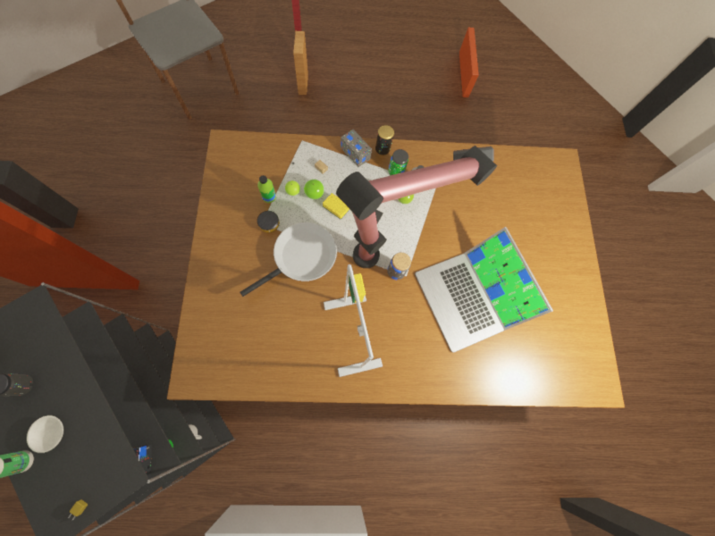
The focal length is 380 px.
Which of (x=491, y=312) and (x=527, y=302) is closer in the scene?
(x=527, y=302)

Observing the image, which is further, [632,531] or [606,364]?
[632,531]

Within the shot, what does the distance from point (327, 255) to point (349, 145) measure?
1.550 feet

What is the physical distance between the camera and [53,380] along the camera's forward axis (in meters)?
1.178

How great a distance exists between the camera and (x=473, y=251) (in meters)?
1.507

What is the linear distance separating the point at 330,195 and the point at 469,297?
689 millimetres

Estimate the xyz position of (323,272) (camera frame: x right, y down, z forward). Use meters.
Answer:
(-0.127, 0.019, 1.455)

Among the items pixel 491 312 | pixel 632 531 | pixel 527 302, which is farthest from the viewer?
pixel 632 531

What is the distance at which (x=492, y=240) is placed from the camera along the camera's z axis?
143.8 cm

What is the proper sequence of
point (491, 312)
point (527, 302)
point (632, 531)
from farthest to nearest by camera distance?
point (632, 531) > point (491, 312) > point (527, 302)

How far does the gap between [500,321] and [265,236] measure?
3.180 feet

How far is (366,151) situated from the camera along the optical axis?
1.582m

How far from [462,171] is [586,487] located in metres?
2.045

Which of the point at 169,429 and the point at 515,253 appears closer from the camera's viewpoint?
the point at 515,253

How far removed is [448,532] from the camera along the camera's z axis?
2.002 meters

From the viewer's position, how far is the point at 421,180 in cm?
99.9

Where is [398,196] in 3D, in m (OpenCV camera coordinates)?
(0.104, -0.183, 0.976)

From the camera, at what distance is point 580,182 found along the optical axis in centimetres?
169.0

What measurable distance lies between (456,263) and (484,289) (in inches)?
5.93

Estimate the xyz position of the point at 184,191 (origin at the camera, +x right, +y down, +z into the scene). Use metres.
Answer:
(-1.134, -0.501, 2.510)

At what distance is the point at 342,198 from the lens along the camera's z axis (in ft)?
3.037

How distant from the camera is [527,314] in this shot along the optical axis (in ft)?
4.500

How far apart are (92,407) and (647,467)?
2726 mm
